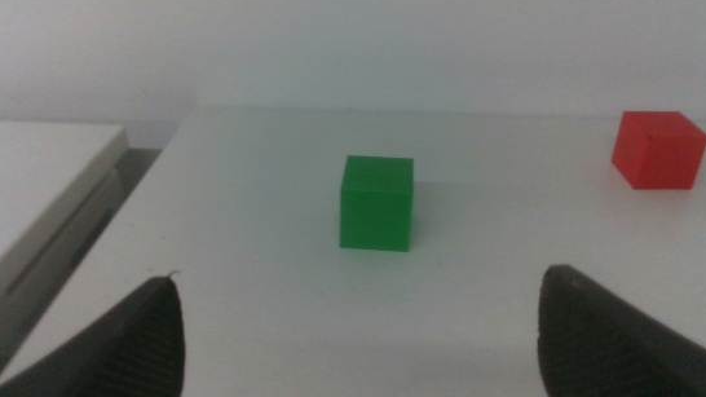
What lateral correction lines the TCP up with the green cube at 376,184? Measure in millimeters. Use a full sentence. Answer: Taken left-right from the claw, the green cube at 376,184 is located 21 mm right.
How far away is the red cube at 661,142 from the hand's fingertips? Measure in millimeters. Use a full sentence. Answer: From the end effector fingertips to the red cube at 661,142 it is 438 mm.
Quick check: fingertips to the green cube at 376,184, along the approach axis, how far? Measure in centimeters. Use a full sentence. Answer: The forward distance from the fingertips along the gripper's axis to the green cube at 376,184 is 27.3 cm.
